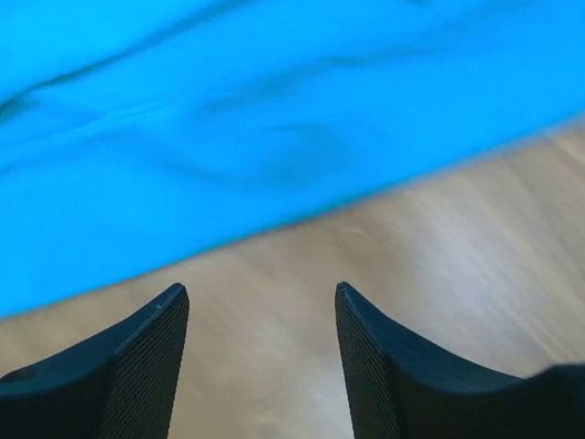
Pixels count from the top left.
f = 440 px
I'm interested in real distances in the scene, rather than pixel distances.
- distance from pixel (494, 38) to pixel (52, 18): 25.3 cm
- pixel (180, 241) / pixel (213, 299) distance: 4.1 cm
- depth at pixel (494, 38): 23.1 cm
